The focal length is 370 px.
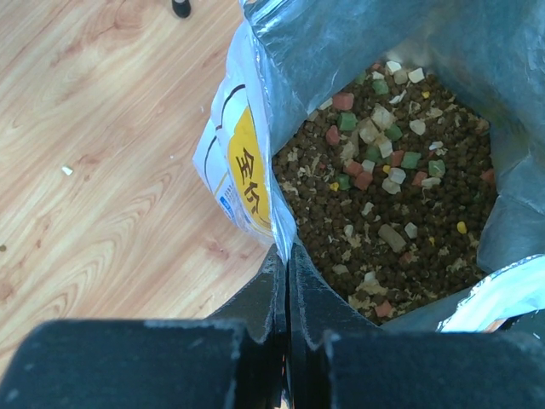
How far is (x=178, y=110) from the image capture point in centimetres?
42.5

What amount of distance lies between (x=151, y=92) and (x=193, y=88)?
0.05 meters

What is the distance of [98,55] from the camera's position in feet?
1.42

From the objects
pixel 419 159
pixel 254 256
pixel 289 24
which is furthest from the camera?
pixel 254 256

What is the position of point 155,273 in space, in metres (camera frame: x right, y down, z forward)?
(-0.133, 0.079, 0.427)

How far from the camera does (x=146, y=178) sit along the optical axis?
16.84 inches

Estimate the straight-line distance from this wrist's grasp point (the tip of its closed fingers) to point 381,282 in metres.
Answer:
0.20

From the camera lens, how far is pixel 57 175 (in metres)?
0.44

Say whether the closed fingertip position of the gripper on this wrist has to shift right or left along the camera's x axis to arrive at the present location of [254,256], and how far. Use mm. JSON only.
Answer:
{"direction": "left", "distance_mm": 27}

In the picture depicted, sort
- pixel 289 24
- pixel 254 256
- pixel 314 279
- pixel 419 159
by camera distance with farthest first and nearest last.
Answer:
pixel 254 256 → pixel 419 159 → pixel 289 24 → pixel 314 279

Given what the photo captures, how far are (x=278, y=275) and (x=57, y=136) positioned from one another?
1.392 feet

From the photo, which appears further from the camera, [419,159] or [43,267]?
[43,267]

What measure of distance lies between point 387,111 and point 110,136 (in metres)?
0.31

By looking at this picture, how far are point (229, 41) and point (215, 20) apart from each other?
0.094 feet

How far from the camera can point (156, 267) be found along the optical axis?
427 mm

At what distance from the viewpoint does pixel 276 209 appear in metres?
0.13

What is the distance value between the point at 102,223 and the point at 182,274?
0.11 meters

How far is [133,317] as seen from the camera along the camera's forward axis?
1.407 ft

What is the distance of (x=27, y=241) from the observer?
0.44 m

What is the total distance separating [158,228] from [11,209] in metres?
0.18

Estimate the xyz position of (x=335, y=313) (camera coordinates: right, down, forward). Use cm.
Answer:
(1.4, 2.4, 8.1)

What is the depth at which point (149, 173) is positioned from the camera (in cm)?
42.7

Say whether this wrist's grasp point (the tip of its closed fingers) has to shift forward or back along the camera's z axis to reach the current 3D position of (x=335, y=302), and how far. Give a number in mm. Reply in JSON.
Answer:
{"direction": "back", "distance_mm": 60}

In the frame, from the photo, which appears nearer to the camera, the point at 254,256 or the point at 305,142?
the point at 305,142

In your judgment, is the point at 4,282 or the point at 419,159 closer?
the point at 419,159

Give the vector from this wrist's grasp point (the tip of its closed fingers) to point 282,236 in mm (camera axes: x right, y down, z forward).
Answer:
(-3, -8, -26)

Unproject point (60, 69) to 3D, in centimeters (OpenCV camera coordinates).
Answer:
(-24.4, -15.6, 43.7)
